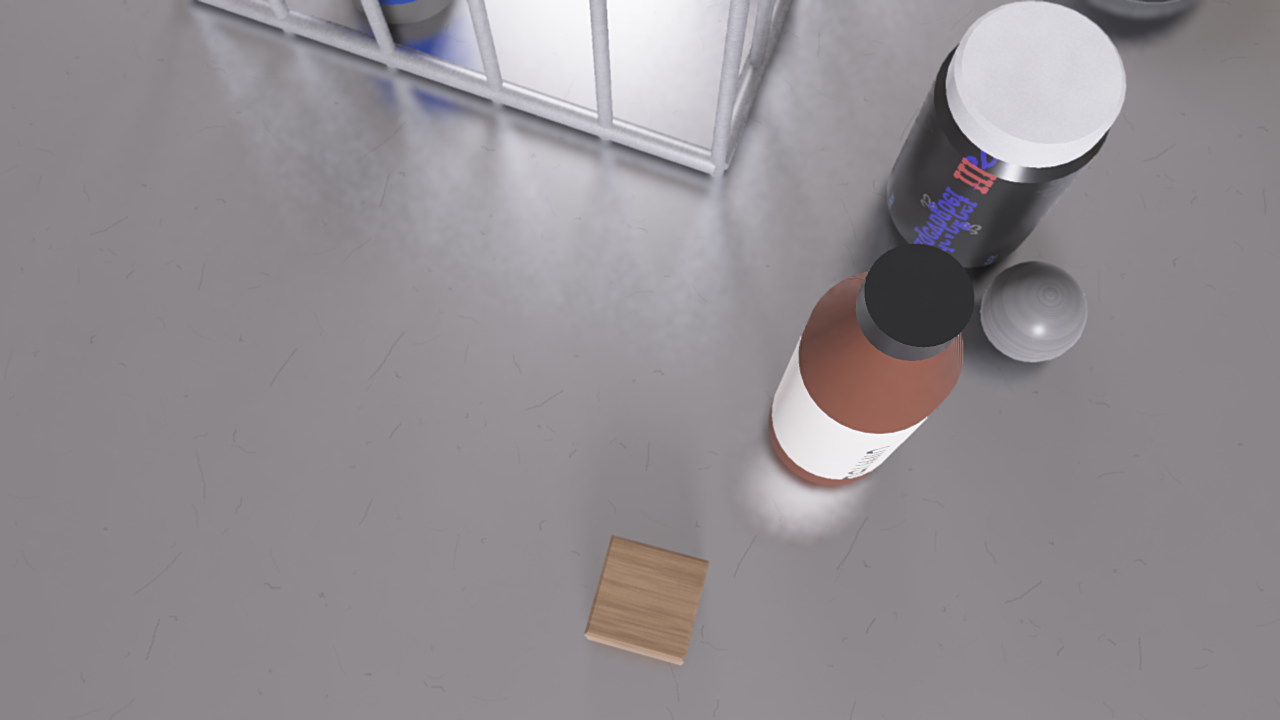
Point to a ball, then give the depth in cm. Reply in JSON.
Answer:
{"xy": [1033, 311], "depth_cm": 43.1}

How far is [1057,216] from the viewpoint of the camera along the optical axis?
483mm

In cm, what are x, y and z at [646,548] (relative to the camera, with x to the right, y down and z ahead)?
(0.2, 6.7, 40.7)

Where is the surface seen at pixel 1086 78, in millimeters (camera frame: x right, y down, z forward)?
(150, -95, 382)

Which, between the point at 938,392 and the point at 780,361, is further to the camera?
the point at 780,361

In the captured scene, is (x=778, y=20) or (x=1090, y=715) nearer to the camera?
(x=1090, y=715)

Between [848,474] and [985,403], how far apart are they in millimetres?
73

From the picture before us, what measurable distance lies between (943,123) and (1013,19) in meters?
0.041

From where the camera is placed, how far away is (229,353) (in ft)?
1.530

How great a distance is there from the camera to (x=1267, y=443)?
0.455 meters

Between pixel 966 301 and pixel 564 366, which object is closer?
pixel 966 301

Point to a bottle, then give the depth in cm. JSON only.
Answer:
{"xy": [872, 364], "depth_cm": 32.9}

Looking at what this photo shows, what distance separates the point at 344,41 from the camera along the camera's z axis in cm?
49.6

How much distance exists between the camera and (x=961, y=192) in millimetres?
414

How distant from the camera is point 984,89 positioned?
38.1cm

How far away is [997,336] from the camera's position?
0.444 metres

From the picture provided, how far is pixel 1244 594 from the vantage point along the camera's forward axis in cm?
43.8

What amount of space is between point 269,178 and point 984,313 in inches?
11.95

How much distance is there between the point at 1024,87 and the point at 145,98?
367mm
